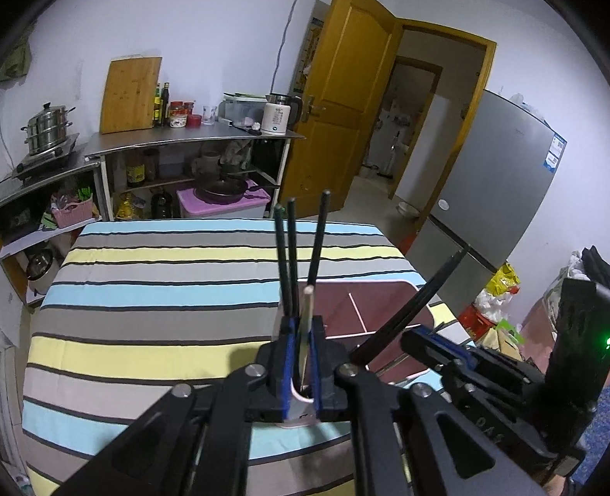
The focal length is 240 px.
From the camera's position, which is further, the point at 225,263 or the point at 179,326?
the point at 225,263

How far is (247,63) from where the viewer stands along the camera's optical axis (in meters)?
1.170

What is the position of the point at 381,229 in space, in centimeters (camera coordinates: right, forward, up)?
(75.2, 225.8, 18.9)

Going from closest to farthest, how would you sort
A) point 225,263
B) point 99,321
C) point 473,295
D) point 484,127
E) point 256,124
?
point 99,321
point 225,263
point 484,127
point 473,295
point 256,124

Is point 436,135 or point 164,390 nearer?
point 164,390

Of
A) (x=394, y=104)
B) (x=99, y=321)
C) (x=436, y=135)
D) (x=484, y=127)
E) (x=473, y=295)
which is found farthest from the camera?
(x=394, y=104)

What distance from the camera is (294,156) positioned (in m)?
1.504

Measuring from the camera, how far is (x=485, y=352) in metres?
0.136

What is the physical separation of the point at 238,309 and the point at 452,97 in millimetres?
3073

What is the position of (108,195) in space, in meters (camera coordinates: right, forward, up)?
(-0.867, 0.772, 0.249)

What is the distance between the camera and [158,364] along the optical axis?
215 mm

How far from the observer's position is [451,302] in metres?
1.113

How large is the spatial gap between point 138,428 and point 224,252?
0.381m

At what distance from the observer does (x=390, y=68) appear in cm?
146.8

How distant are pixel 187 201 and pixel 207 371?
1.184 meters

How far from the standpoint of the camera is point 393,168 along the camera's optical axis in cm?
357.4

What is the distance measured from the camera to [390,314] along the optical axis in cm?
25.0

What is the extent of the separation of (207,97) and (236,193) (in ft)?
2.207

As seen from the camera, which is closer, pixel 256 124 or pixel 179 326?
pixel 179 326

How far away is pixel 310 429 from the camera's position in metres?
0.208

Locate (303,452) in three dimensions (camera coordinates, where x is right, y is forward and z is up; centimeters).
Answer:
(-0.1, 18.4, -21.6)

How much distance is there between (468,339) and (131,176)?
1552 mm

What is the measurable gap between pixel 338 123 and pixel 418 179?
1.649m
